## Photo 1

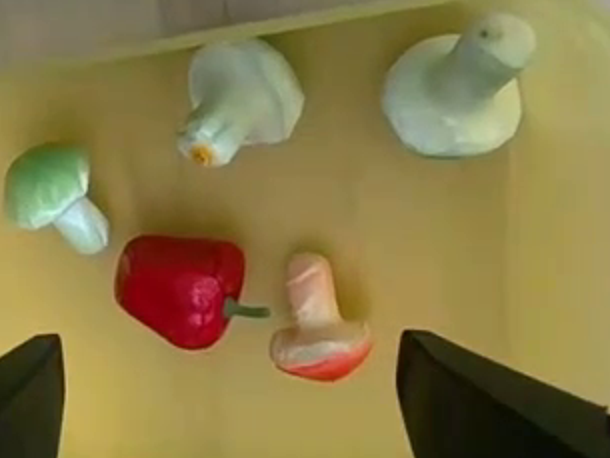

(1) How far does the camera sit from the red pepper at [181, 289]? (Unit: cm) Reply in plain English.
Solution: Approximately 17.6 centimeters.
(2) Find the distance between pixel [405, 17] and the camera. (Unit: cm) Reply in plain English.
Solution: Estimated at 16.3 centimeters.
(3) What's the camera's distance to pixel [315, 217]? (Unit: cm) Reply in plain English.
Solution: It's roughly 18.8 centimeters from the lens.
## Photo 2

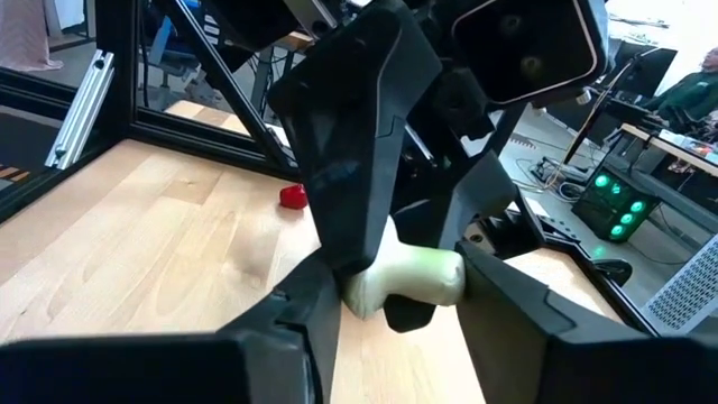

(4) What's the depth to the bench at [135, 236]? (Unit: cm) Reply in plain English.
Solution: The camera is 34.1 centimeters from the bench at [135, 236].
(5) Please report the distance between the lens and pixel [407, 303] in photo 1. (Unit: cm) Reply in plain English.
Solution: 19.5 centimeters or so.
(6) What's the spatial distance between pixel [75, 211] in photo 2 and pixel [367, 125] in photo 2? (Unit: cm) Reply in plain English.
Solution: 36.5 centimeters or so.
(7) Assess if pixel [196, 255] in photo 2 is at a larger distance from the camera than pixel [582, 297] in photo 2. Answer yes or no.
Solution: no
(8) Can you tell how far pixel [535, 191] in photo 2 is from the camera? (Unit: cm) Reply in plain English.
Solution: Looks like 341.9 centimeters.
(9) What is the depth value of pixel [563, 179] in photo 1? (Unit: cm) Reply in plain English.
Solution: Looks like 17.4 centimeters.
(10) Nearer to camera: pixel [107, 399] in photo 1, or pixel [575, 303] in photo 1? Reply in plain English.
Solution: Pixel [575, 303] in photo 1, it seems.
